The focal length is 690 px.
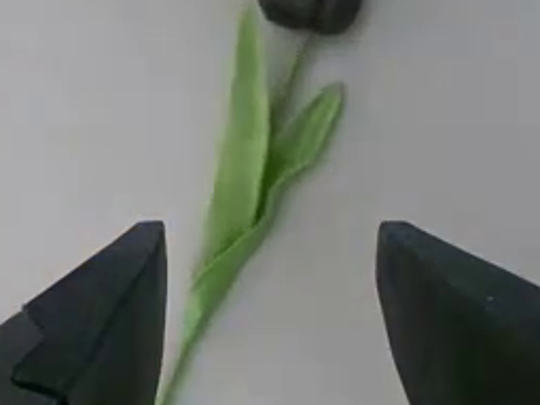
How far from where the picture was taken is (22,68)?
0.27 meters

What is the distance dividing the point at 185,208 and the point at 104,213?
3.2cm

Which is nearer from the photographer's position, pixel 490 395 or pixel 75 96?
pixel 490 395

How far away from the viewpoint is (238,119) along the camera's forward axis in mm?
242

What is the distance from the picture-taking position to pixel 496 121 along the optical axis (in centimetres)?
23.0

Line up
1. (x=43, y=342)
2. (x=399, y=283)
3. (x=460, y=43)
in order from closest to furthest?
(x=43, y=342)
(x=399, y=283)
(x=460, y=43)

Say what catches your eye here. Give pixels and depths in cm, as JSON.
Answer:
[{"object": "green leafy stem", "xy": [240, 187], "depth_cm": 24.1}]

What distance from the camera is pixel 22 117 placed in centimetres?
26.4

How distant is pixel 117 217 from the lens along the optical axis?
0.26 metres

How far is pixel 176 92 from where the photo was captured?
0.25 m

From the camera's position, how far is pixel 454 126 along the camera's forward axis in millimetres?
232

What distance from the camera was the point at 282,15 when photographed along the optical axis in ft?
0.73

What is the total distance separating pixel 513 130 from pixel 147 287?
0.18 meters

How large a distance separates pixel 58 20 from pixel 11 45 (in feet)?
0.07

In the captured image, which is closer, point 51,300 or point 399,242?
point 51,300

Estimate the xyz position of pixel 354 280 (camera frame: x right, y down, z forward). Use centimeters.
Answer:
(2.8, 2.6, 23.7)

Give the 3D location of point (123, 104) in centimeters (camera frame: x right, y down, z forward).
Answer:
(-5.6, -3.7, 25.6)

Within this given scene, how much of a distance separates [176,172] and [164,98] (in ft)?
0.09
